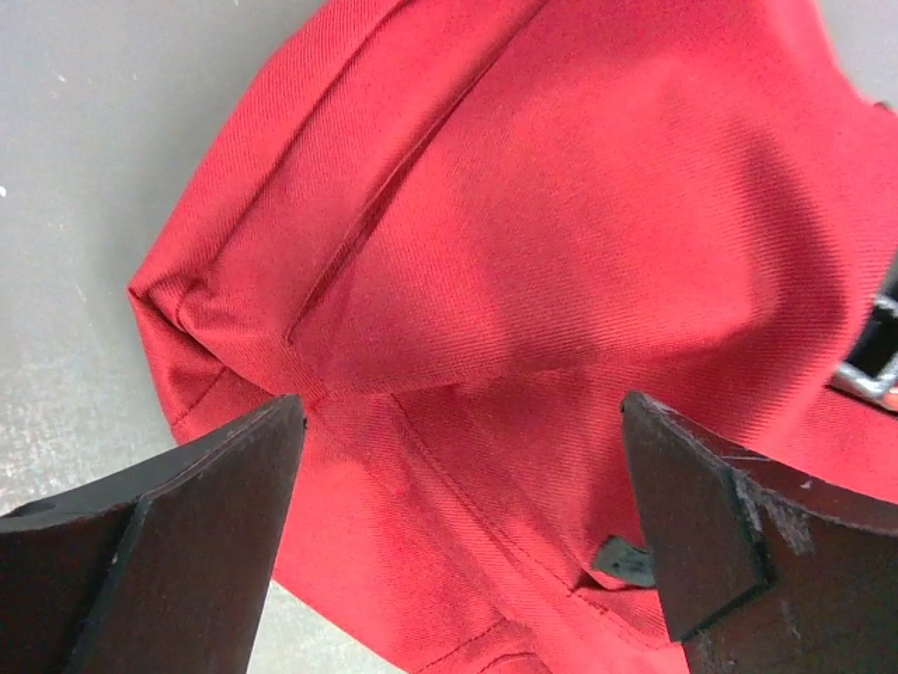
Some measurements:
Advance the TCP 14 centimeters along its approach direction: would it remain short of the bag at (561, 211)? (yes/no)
no
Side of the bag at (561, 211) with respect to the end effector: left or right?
right
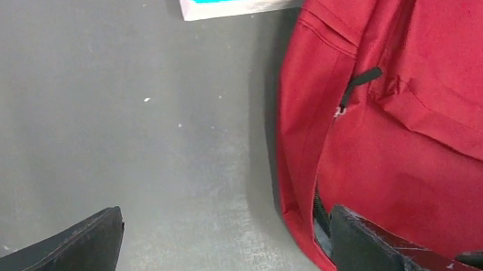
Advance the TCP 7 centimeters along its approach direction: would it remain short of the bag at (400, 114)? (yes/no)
yes
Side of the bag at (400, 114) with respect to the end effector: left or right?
right
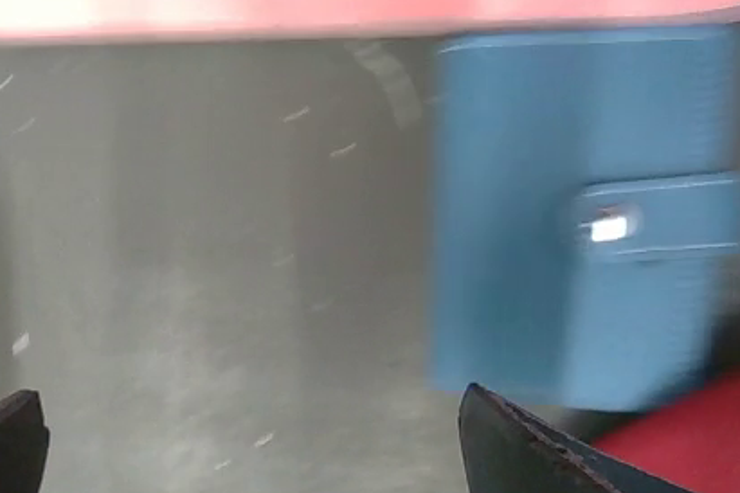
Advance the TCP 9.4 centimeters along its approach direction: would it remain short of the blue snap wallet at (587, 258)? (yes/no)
no
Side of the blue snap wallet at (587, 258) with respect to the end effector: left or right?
right
